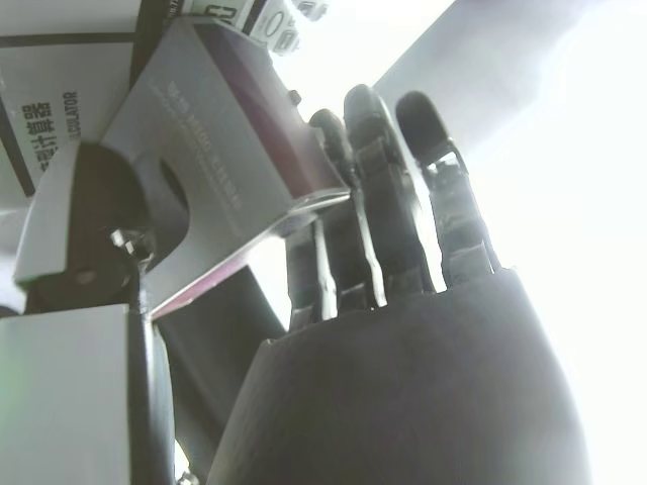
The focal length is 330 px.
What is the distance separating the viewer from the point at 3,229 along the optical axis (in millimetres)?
228

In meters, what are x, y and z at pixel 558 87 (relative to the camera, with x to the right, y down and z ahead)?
(0.184, -0.148, 0.286)

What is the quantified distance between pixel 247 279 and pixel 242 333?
108 mm

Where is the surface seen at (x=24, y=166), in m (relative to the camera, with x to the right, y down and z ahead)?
(-0.118, -0.034, 0.120)

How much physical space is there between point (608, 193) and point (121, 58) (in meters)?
0.366

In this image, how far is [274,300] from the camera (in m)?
0.642

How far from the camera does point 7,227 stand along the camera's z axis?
227 mm

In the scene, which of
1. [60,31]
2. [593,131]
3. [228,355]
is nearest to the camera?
[60,31]

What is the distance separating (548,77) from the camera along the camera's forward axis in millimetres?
286

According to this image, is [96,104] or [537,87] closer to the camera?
[96,104]

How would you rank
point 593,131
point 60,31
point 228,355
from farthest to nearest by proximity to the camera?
point 228,355 → point 593,131 → point 60,31

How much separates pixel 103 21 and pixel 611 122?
348 mm

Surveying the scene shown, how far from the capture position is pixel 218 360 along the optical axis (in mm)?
643

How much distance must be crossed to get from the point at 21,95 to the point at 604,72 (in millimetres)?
359

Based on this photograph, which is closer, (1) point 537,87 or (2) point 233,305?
(1) point 537,87

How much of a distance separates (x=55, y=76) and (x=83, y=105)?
0.015 meters

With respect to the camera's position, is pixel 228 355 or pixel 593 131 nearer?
pixel 593 131

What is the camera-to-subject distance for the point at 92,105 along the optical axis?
0.369ft

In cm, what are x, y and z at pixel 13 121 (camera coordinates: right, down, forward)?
(-10.4, -4.3, 10.1)

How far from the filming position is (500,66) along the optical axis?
0.987 ft

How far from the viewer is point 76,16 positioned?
8.4cm

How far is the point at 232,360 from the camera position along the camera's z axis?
644 mm
